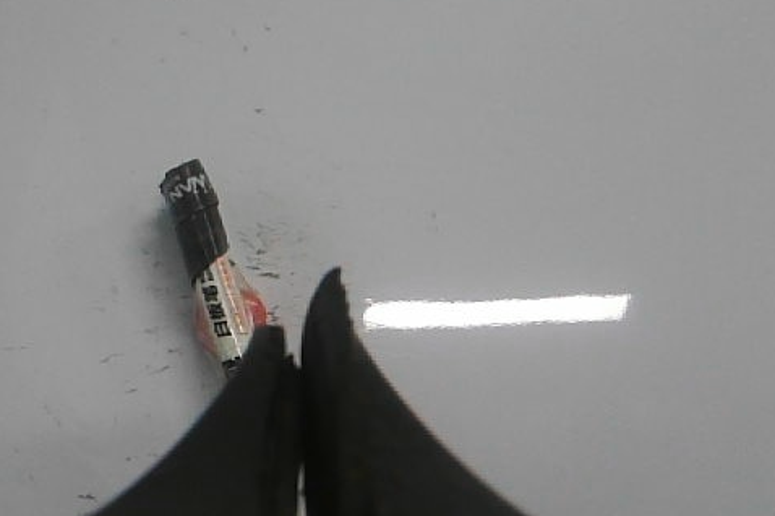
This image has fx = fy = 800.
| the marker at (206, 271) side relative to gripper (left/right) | left |
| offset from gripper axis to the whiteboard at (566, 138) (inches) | right by 4.6 / down by 0.9 |
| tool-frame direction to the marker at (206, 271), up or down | down |
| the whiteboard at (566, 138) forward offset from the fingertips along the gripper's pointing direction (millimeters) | 236 |
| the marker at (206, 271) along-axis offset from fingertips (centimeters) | 18.6 |
